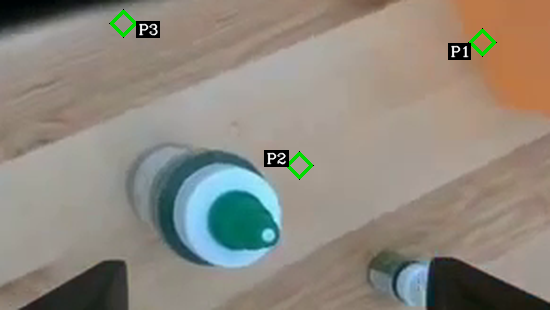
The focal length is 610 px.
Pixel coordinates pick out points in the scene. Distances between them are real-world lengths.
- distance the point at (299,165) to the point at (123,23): 96mm
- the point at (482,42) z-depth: 302mm
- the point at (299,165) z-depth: 273mm
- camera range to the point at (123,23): 243mm
